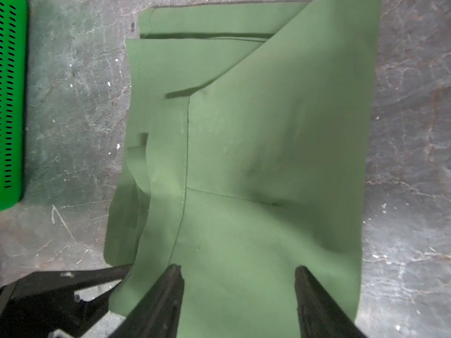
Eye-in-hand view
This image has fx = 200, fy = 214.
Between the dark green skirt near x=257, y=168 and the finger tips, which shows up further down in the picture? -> the finger tips
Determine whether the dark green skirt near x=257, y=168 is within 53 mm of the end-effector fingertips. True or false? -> false
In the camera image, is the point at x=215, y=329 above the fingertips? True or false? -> false
